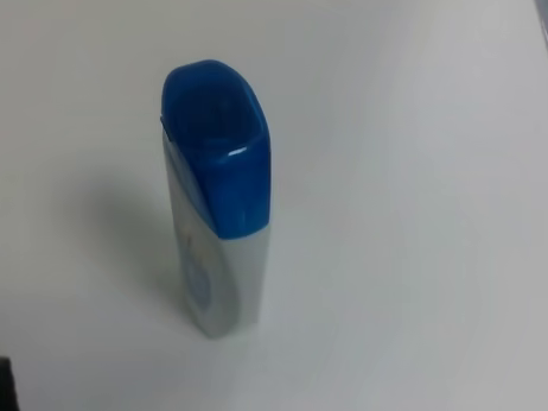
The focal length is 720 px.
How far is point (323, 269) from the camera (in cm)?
40.8
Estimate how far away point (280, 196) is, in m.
0.426
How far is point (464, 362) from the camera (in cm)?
39.2
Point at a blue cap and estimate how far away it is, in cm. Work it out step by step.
Pixel: (212, 118)
Opposite edges: (203, 61), (235, 237)
Size in the image = √((235 - 203)² + (237 - 61)²) = 179 px
Physical size ≈ 6.4 cm
Distance = focal length · physical size / size in the image = 720 · 6.4 / 179 = 25.7 cm
